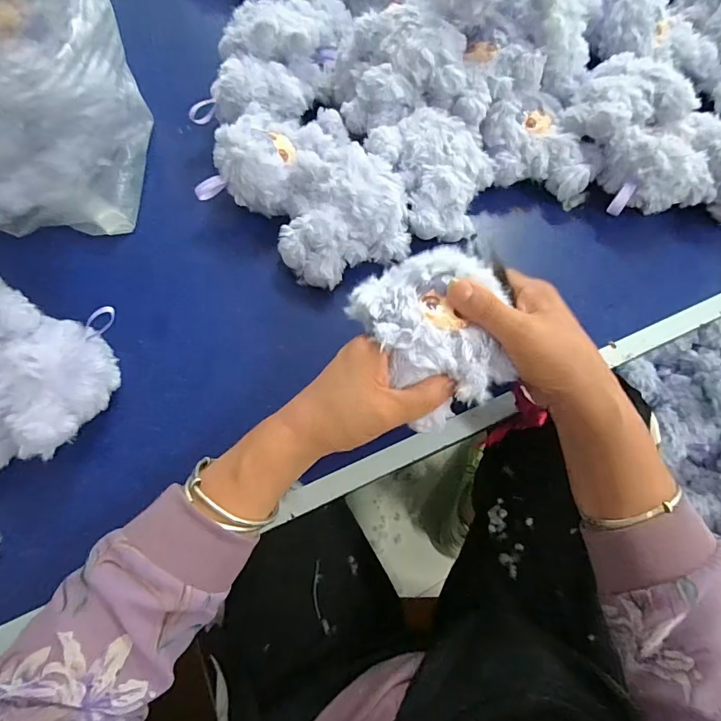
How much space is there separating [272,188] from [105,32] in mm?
220

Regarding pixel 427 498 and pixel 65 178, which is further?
pixel 427 498

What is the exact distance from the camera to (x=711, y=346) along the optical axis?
89.0 cm

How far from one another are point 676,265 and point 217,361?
1.499ft

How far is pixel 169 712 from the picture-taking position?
0.654 m

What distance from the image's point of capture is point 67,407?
0.318m

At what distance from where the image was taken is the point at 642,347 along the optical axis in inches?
15.47

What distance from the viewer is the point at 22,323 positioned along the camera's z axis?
32.3 centimetres

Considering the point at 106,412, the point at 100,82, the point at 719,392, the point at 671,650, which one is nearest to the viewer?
the point at 671,650

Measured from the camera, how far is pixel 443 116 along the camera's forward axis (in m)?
0.408

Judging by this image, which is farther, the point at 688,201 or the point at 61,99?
the point at 688,201

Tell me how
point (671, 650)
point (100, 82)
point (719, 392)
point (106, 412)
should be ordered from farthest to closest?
point (719, 392)
point (100, 82)
point (106, 412)
point (671, 650)

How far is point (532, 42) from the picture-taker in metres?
0.420

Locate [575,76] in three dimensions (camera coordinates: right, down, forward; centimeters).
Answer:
(22.8, -30.1, 45.8)

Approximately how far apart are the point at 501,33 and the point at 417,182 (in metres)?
0.175

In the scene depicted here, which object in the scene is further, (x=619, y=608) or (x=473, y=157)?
(x=473, y=157)

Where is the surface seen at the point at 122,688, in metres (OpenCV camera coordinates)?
(-0.136, 0.187, 0.247)

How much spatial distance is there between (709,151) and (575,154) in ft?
0.393

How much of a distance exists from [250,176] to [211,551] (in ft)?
1.038

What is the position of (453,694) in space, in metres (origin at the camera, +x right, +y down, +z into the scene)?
(0.072, 0.257, 0.333)

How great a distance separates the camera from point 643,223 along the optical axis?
17.64 inches

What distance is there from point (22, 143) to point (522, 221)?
0.463 m

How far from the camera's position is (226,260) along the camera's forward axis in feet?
1.399
